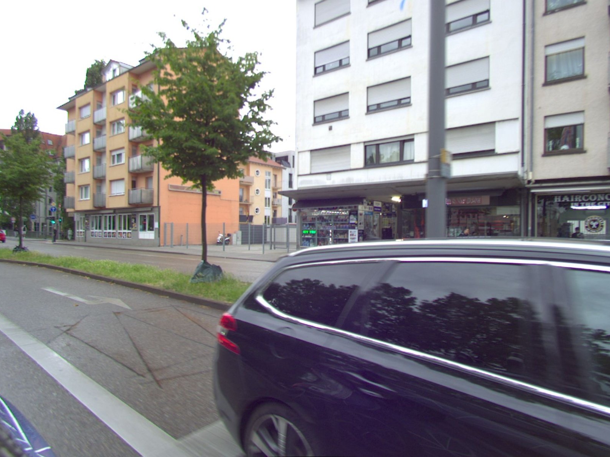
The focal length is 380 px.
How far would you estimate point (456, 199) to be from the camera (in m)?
17.8

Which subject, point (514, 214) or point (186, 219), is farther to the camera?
point (186, 219)

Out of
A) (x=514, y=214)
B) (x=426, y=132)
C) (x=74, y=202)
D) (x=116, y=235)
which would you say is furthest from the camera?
(x=74, y=202)

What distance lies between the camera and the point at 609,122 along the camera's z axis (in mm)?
14137

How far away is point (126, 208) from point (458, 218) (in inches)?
1221

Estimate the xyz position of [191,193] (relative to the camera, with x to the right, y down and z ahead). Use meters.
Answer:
(-10.99, -3.33, 37.07)

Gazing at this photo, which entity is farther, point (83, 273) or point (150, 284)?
point (83, 273)

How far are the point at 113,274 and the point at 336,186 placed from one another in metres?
13.4

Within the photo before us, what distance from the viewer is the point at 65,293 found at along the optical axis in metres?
9.33

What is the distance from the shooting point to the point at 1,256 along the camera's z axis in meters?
19.6

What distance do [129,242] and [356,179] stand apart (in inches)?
1047

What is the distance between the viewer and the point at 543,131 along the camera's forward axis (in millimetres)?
15564

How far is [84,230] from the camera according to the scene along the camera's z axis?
4459 cm

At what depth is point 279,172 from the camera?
6148cm

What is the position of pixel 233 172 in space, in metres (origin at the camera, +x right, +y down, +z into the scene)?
(-1.89, -1.46, 10.14)

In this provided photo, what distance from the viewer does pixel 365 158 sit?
2105cm

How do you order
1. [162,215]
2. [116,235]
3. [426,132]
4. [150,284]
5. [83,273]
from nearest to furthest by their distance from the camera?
1. [426,132]
2. [150,284]
3. [83,273]
4. [162,215]
5. [116,235]

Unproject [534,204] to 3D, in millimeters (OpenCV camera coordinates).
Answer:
(9669, -983, 15783)

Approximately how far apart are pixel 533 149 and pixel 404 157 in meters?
6.01

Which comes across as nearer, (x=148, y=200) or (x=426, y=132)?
(x=426, y=132)

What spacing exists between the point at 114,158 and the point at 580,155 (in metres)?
38.1

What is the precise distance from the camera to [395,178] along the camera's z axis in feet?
64.6

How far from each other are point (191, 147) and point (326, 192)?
1272cm
